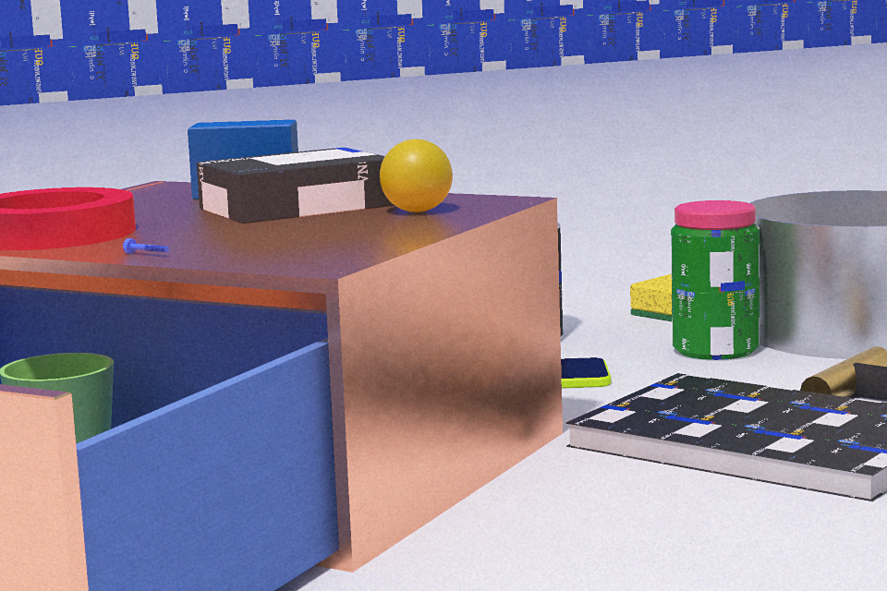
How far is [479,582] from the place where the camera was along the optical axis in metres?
1.005

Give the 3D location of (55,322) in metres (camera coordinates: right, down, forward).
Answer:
(-0.269, 0.019, 1.200)

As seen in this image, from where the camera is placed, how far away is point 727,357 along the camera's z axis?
1486 mm

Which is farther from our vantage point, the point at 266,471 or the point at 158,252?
the point at 158,252

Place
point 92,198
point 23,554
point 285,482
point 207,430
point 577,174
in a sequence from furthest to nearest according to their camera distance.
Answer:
point 577,174, point 92,198, point 285,482, point 207,430, point 23,554

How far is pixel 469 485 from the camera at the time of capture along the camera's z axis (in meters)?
1.158

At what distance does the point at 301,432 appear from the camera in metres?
0.995

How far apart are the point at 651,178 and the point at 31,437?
1.819m

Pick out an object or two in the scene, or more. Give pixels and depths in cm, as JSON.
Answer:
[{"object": "box", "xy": [291, 185], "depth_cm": 120.8}]

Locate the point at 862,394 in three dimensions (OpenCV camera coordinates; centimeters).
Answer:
(32.8, 7.8, 135.3)

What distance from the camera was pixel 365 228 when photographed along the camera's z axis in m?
1.158

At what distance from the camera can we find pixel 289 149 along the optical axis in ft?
4.267

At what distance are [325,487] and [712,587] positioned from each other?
23.2 cm

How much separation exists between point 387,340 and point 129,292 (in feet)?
1.332

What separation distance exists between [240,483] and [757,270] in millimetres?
674

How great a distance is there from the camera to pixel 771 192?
7.789ft

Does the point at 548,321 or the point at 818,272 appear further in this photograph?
the point at 818,272

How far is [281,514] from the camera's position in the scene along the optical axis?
98.2cm
